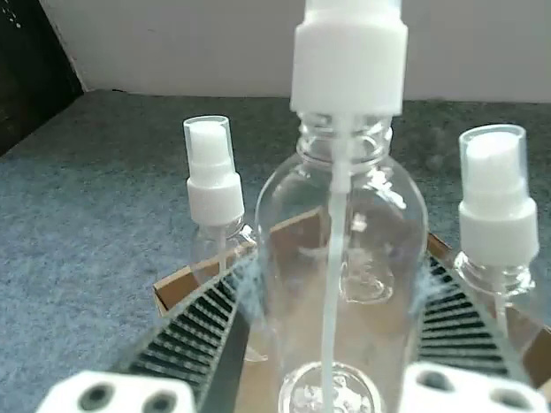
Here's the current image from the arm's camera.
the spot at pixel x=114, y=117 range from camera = 48.8 cm
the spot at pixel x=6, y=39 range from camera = 45.6 cm
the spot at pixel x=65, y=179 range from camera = 40.6 cm
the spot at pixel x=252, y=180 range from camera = 35.4 cm
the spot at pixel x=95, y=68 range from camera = 52.0 cm
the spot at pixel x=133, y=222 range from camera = 34.0 cm
